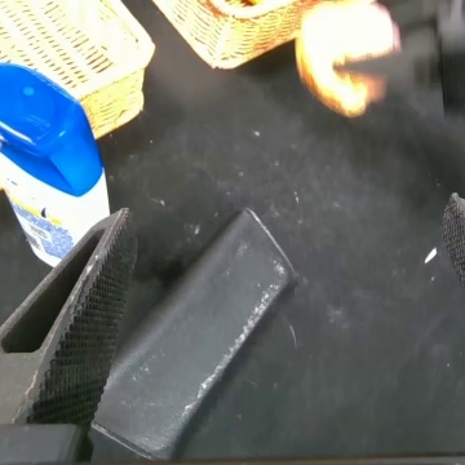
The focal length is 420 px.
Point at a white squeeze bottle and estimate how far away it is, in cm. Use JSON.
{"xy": [47, 163], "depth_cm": 17.0}
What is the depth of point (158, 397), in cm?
25.8
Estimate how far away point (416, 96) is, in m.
0.496
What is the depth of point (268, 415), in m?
0.306
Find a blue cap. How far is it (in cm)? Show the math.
Pixel: (32, 118)
Edges: (10, 159), (65, 91)
Size in the image = √((65 - 10)² + (159 - 91)²) = 87 px
Real size ≈ 3.6 cm
Distance from the camera = focal length · real size / size in the image = 420 · 3.6 / 87 = 17.4 cm
